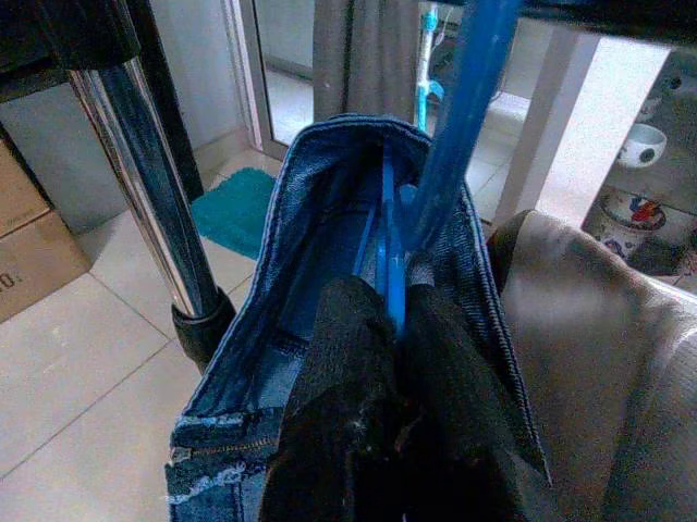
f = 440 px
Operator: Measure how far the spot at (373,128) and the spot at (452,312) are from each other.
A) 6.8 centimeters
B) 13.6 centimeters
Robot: A)
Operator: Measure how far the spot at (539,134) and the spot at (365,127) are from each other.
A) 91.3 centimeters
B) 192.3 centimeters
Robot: A)
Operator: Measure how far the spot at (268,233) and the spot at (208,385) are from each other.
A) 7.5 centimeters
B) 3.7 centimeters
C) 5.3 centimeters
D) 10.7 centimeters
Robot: A)
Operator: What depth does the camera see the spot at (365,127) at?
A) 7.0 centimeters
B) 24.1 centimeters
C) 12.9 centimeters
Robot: C)
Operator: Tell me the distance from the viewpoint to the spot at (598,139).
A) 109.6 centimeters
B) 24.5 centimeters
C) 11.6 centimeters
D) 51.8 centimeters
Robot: D)
